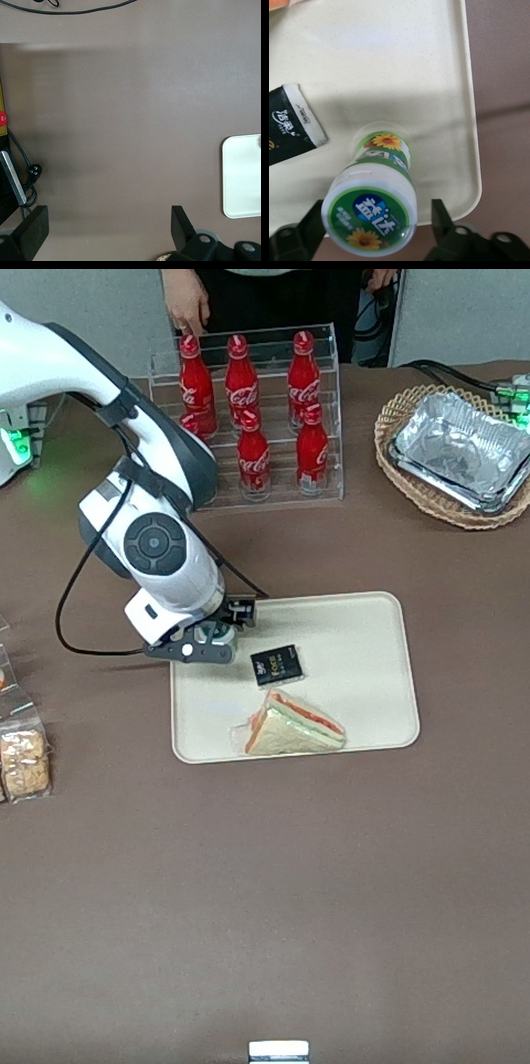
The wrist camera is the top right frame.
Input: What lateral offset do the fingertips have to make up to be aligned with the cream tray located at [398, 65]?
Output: 1.2 centimetres right
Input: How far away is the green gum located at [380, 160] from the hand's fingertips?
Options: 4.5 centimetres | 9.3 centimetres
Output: 4.5 centimetres
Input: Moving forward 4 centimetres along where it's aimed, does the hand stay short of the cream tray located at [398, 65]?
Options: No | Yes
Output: No
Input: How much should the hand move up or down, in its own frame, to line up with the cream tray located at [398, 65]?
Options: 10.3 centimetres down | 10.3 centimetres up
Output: 10.3 centimetres up
